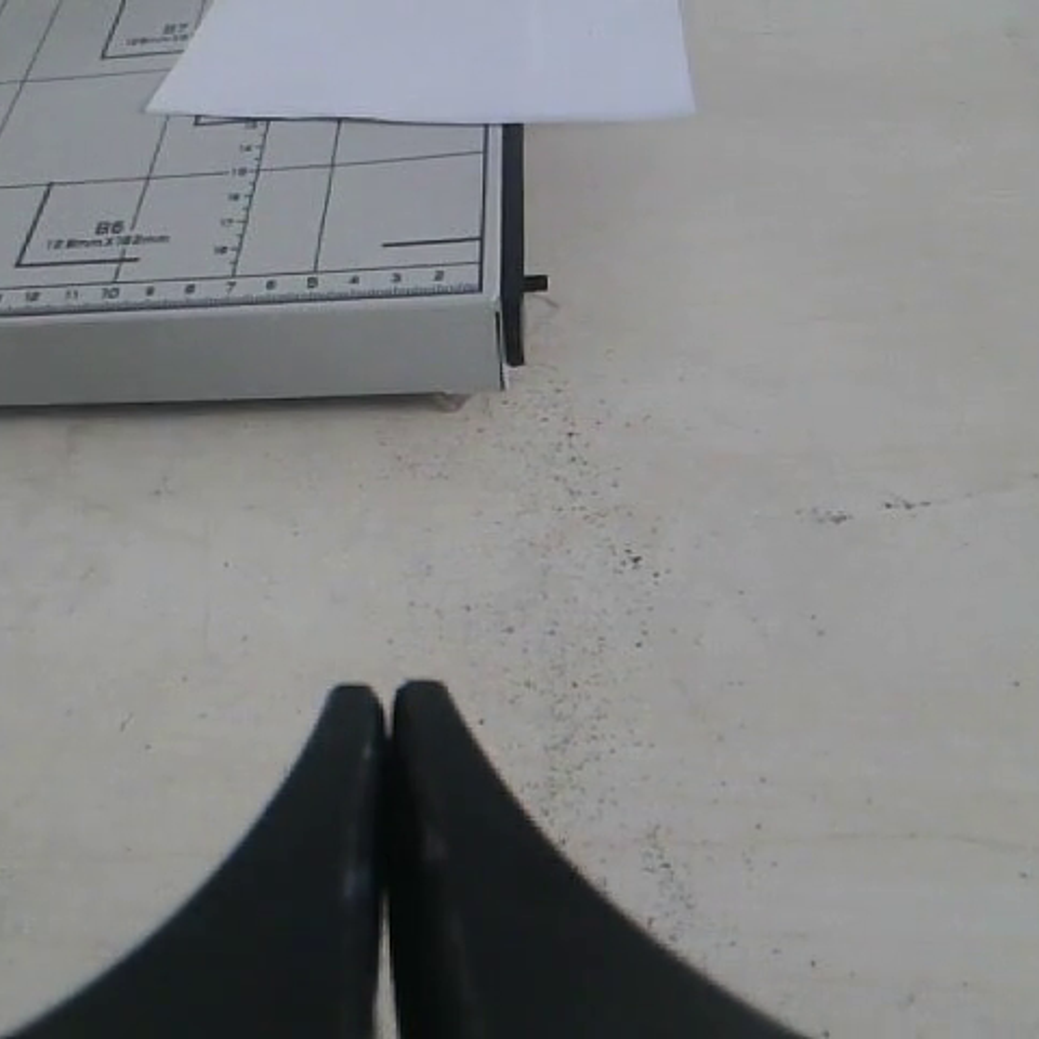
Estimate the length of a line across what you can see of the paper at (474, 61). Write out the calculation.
Real size ≈ 15.7 cm
Endpoints: (180, 61), (687, 61)
Size in pixels = 687 - 180 = 507 px
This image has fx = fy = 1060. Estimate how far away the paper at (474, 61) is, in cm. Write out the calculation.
Distance from the camera = focal length · real size / size in pixels = 1060 · 15.7 / 507 = 32.8 cm
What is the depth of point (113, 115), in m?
0.306
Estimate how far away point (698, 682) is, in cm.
21.6
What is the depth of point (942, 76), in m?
0.316
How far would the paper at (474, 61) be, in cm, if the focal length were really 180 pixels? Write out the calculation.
Distance from the camera = focal length · real size / size in pixels = 180 · 15.7 / 507 = 5.6 cm
